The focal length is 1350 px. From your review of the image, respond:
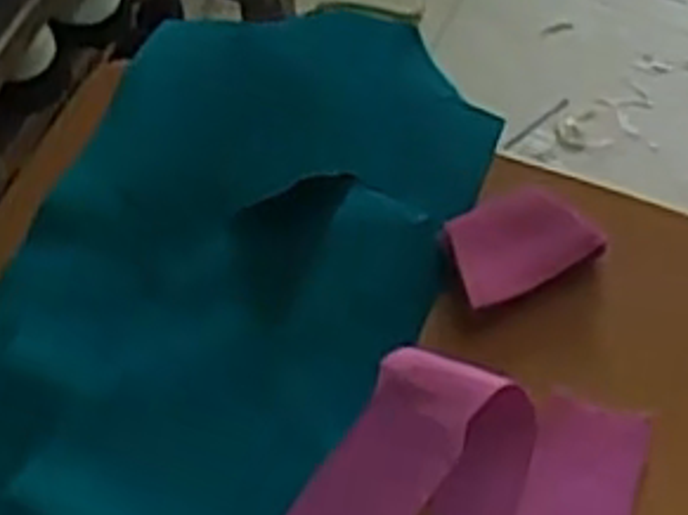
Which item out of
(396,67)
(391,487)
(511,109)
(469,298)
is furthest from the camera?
(511,109)

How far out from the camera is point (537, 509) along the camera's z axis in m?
0.643

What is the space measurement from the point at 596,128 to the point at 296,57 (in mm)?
896

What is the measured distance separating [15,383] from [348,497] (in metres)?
0.180

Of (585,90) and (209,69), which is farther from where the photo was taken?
(585,90)

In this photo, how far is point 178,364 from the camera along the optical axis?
69.7 cm

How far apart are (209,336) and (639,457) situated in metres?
0.229

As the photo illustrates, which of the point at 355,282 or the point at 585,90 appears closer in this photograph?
the point at 355,282

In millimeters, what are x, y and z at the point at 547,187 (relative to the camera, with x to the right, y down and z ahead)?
(112, -38, 745)

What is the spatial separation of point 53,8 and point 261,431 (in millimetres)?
694

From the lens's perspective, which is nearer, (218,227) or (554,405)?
(554,405)

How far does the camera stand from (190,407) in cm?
68.1

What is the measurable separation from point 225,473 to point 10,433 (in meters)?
0.113

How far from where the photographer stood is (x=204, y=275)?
2.380 feet

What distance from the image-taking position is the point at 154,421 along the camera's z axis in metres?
0.678

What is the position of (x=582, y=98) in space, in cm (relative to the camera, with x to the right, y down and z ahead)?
(29.3, -19.6, 165.3)

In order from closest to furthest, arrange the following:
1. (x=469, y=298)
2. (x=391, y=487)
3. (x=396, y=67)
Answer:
1. (x=391, y=487)
2. (x=469, y=298)
3. (x=396, y=67)

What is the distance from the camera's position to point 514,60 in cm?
168.9

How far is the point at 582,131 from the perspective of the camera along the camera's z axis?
161.3 cm

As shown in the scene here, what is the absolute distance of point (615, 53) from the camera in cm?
169.2

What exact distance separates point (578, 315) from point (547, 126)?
941 mm

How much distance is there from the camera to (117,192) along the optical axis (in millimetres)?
768

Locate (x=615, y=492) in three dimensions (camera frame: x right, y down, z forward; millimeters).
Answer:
(135, 116, 665)
